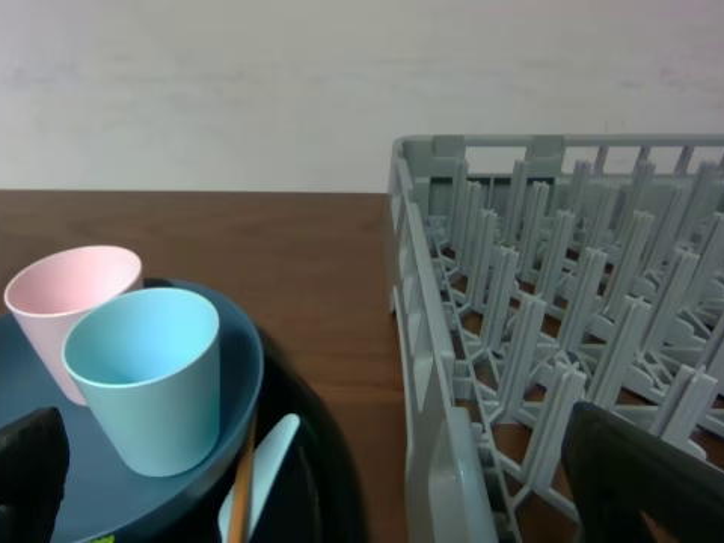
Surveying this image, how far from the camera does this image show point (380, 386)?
335mm

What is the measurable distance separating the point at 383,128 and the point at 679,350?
359 millimetres

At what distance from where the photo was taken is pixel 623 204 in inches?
16.68

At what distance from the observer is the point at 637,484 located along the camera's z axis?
0.08 metres

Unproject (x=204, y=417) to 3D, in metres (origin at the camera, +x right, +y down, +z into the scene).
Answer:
(-0.079, 0.073, 0.239)

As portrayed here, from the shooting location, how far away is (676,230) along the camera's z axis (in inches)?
16.83

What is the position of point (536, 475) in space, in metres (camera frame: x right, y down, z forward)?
(0.086, 0.102, 0.252)

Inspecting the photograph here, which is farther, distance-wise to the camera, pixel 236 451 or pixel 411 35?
pixel 411 35

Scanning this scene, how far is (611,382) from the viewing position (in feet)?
0.95

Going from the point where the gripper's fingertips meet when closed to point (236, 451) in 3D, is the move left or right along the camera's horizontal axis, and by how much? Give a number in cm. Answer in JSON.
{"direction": "left", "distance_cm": 5.3}

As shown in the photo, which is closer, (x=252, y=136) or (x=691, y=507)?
(x=691, y=507)

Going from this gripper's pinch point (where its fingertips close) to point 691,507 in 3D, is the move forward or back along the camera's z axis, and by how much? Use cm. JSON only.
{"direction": "back", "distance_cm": 2.5}

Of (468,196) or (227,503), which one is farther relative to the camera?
(468,196)

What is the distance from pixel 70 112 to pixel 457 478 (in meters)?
0.60

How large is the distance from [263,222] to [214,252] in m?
0.08

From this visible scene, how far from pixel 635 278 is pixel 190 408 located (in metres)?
0.32

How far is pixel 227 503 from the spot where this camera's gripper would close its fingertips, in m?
0.17

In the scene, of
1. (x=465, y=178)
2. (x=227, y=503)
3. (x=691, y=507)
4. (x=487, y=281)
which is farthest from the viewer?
(x=465, y=178)

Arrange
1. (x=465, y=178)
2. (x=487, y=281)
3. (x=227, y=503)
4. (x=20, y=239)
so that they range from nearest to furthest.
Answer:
(x=227, y=503) → (x=487, y=281) → (x=465, y=178) → (x=20, y=239)

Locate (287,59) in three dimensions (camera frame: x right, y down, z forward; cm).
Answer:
(-8.2, -23.1, 52.5)

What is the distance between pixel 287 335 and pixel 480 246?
16.7cm

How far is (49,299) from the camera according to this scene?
0.919ft

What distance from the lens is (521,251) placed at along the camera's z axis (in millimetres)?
443

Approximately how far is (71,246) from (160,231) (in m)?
0.09

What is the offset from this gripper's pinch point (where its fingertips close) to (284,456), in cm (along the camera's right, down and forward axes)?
(-3.2, 6.3, 16.1)

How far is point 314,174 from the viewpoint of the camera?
23.27 inches

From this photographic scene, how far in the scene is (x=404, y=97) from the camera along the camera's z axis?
54.5cm
